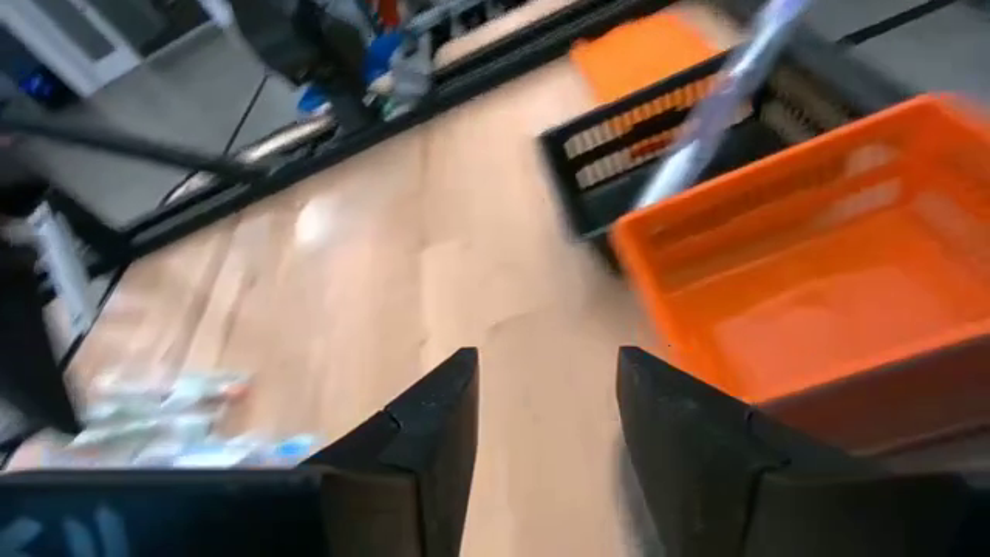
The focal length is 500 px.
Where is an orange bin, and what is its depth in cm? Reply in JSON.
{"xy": [806, 265], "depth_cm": 25.2}
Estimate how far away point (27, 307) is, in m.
0.197
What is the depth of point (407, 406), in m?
0.075
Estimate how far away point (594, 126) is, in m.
0.325
